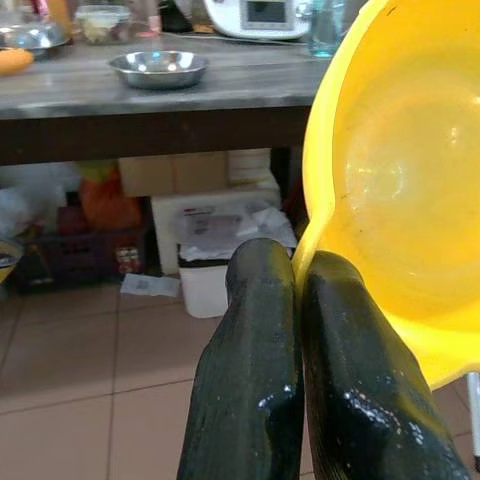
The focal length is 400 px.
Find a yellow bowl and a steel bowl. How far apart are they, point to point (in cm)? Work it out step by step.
Yellow bowl: pixel (445, 145), depth ≈ 14.8 cm
Steel bowl: pixel (147, 64), depth ≈ 68.6 cm
Difference in the image plane ≈ 37.4 cm
Depth difference = 68.6 − 14.8 = 53.8 cm
Distance = √(difference in the image plane² + depth difference²) = √(37.4² + 53.8²) = 65.5 cm
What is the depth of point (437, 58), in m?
0.14
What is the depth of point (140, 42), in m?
0.93
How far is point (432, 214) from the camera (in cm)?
14.8
